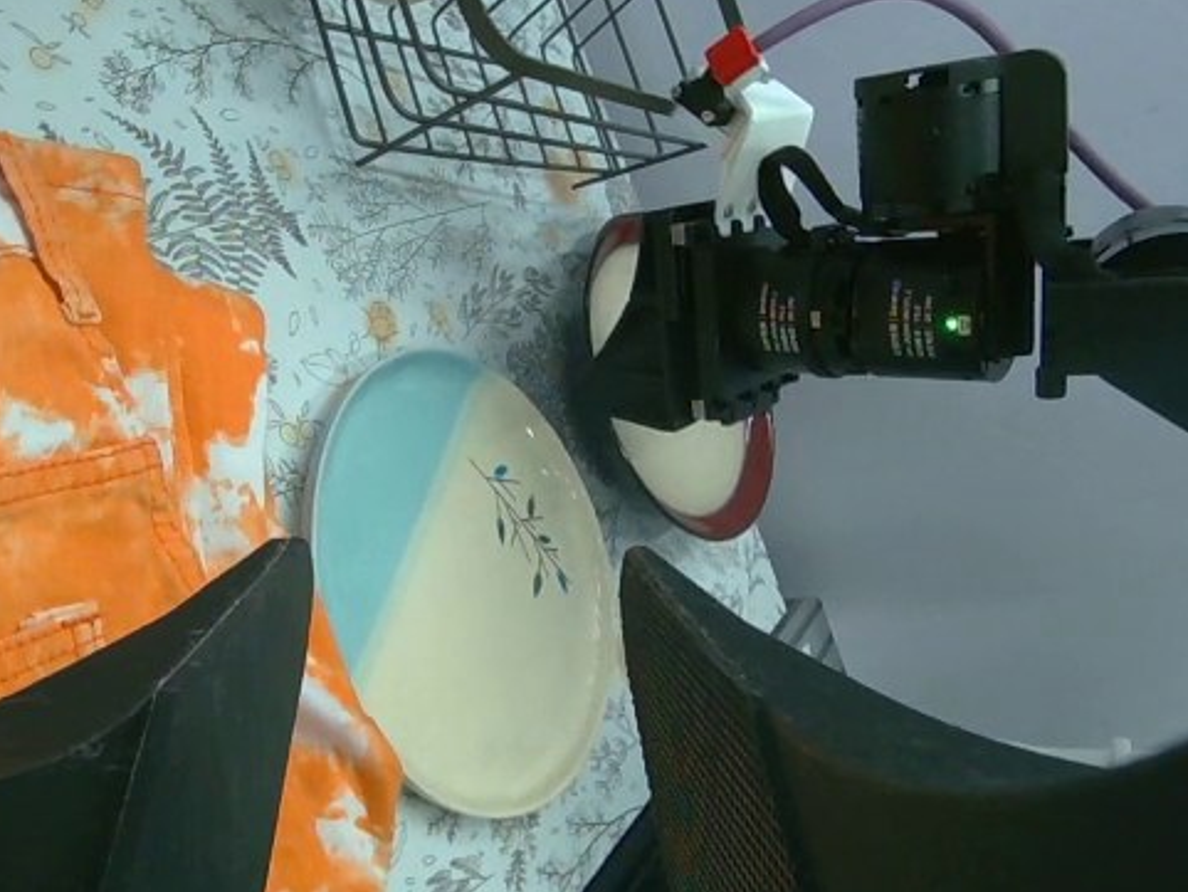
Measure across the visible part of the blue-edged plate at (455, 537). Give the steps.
Actual size ~ 20.7 cm
Edges: (386, 360), (550, 800)
Size in the image = sqrt((550 - 386)**2 + (800 - 360)**2) = 470 px
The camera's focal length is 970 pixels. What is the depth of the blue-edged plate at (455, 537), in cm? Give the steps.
Distance = focal length * actual size / size in the image = 970 * 20.7 / 470 = 42.7 cm
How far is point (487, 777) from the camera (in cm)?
41.1
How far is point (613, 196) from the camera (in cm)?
68.4
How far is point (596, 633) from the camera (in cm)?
49.9
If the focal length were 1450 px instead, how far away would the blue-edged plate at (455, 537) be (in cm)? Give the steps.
Distance = focal length * actual size / size in the image = 1450 * 20.7 / 470 = 63.9 cm
